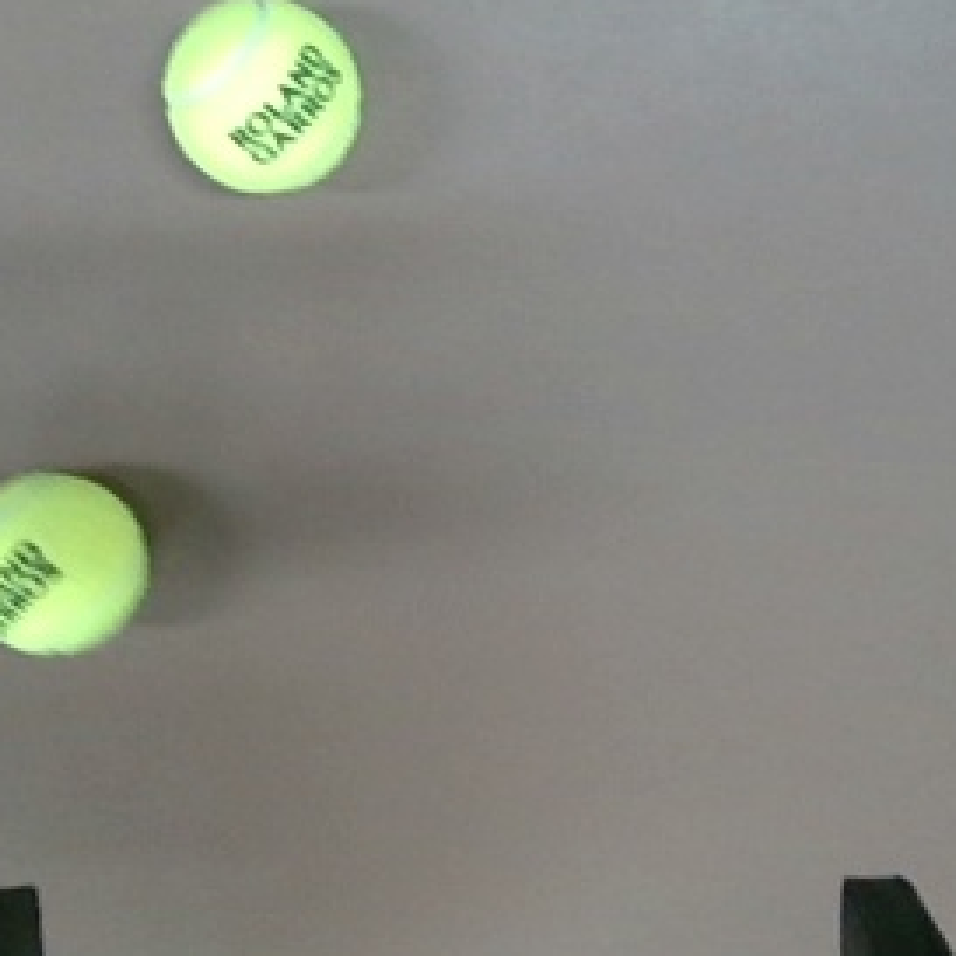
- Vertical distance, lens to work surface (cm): 52.4
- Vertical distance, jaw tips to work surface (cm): 37.9
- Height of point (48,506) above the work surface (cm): 4.5
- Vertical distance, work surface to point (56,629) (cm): 5.6
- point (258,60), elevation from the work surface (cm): 5.2
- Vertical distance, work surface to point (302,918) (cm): 0.0
